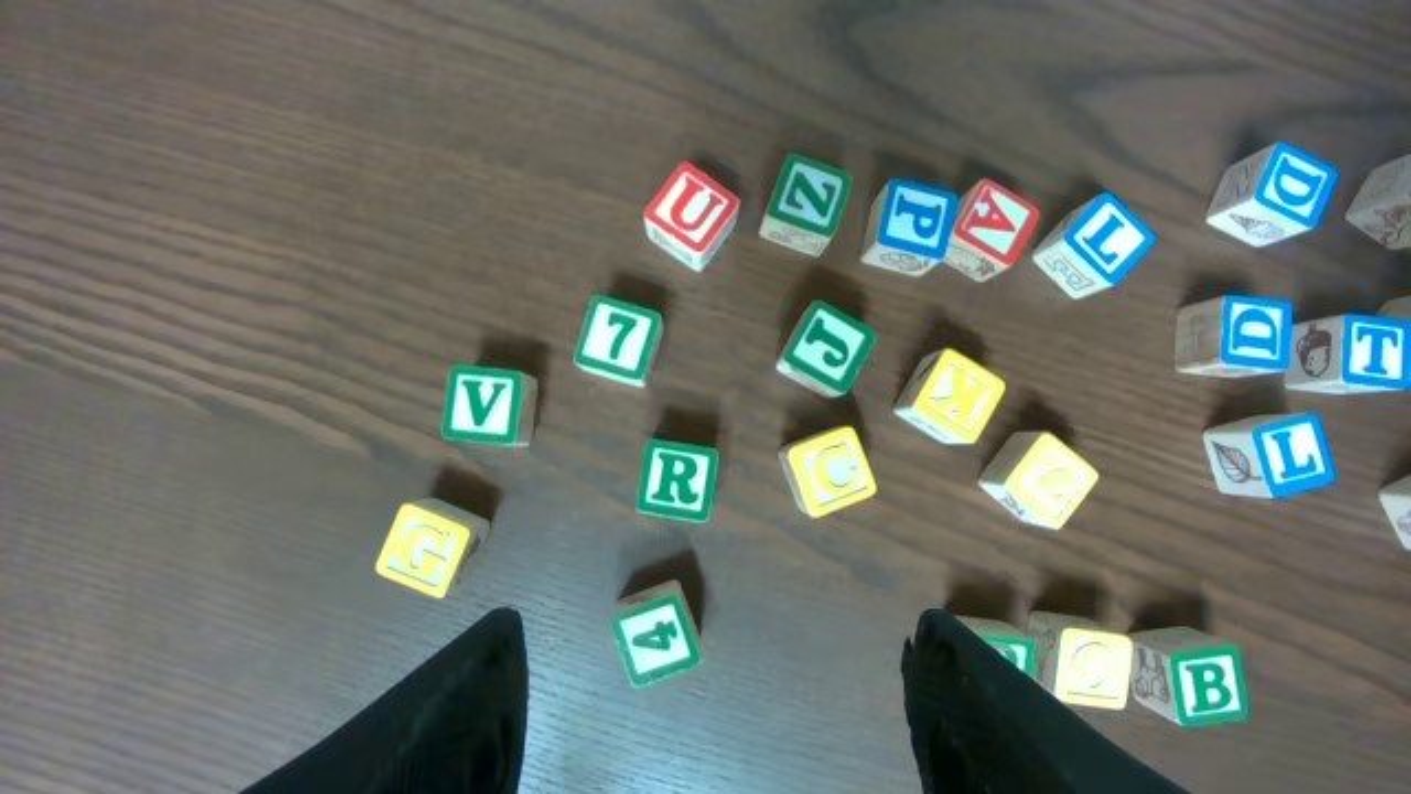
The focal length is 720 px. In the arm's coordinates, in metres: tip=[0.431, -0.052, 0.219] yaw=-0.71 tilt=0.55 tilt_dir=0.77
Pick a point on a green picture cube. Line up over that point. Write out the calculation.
Green picture cube: pixel (673, 488)
Going straight down, the gripper lands at: (679, 522)
Gap right in the picture ≈ -0.002 m
Gap up in the picture ≈ 0.015 m
Picture right, in the arm's axes = (cos(yaw), sin(yaw)) = (cos(-0.71), sin(-0.71)) = (0.758, -0.652)
Picture up, in the arm's axes = (-sin(yaw), cos(yaw)) = (0.652, 0.758)
Move = gap right × picture right + gap up × picture up = -0.002 × (0.758, -0.652) + 0.015 × (0.652, 0.758) = (0.008, 0.013) m
New position = tip + move = (0.431, -0.052) + (0.008, 0.013) = (0.439, -0.039) m
Distance to move = √(0.008² + 0.013²) = 0.015 m
Already lined up (within 0.02 m)? 0.015 < 0.02, so yes
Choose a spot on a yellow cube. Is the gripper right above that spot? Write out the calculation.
Yellow cube: pixel (825, 459)
Going straight down, the gripper lands at: (679, 522)
Gap right in the picture ≈ 0.058 m
Gap up in the picture ≈ 0.028 m
Picture right, in the arm's axes = (cos(yaw), sin(yaw)) = (cos(-0.71), sin(-0.71)) = (0.758, -0.652)
Picture up, in the arm's axes = (-sin(yaw), cos(yaw)) = (0.652, 0.758)
Move = gap right × picture right + gap up × picture up = 0.058 × (0.758, -0.652) + 0.028 × (0.652, 0.758) = (0.062, -0.017) m
New position = tip + move = (0.431, -0.052) + (0.062, -0.017) = (0.493, -0.069) m
Distance to move = √(0.062² + (-0.017)²) = 0.064 m
Lined up (within 0.02 m)? 0.064 ≥ 0.02, so no
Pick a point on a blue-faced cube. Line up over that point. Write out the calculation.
Blue-faced cube: pixel (1275, 186)
Going straight down, the gripper lands at: (679, 522)
Gap right in the picture ≈ 0.254 m
Gap up in the picture ≈ 0.146 m
Picture right, in the arm's axes = (cos(yaw), sin(yaw)) = (cos(-0.71), sin(-0.71)) = (0.758, -0.652)
Picture up, in the arm's axes = (-sin(yaw), cos(yaw)) = (0.652, 0.758)
Move = gap right × picture right + gap up × picture up = 0.254 × (0.758, -0.652) + 0.146 × (0.652, 0.758) = (0.288, -0.055) m
New position = tip + move = (0.431, -0.052) + (0.288, -0.055) = (0.719, -0.107) m
Distance to move = √(0.288² + (-0.055)²) = 0.293 m
Already lined up (within 0.02 m)? 0.293 ≥ 0.02, so no
